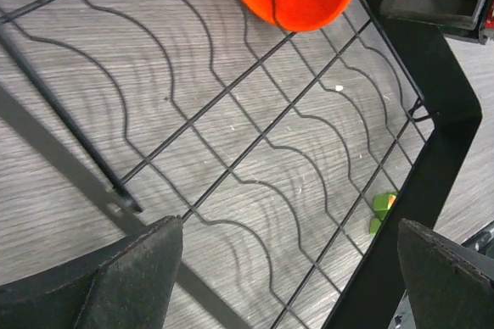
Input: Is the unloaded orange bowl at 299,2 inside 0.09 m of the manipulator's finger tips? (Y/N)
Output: N.
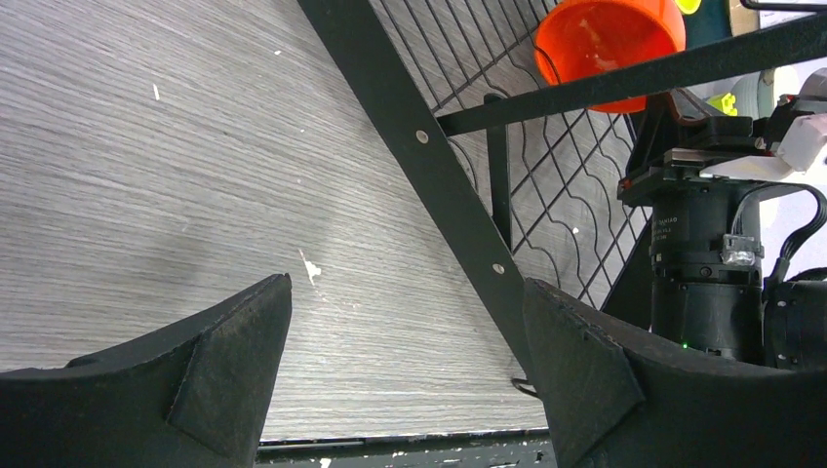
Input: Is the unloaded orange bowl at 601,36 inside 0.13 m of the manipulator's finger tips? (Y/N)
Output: N.
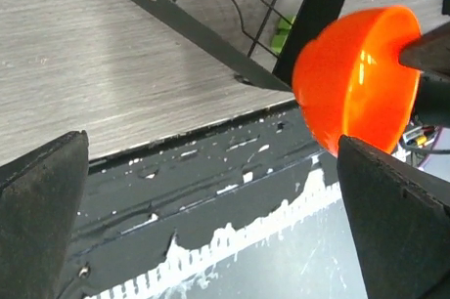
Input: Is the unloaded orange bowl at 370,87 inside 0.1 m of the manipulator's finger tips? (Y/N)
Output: N.
